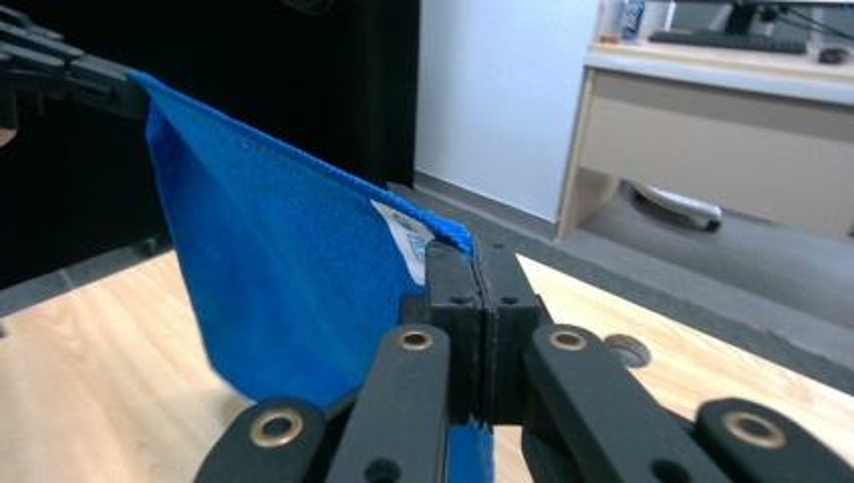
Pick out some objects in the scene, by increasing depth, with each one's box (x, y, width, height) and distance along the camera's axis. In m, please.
1. white desk: [558, 42, 296, 197], 1.197 m
2. black keyboard: [649, 30, 159, 24], 1.333 m

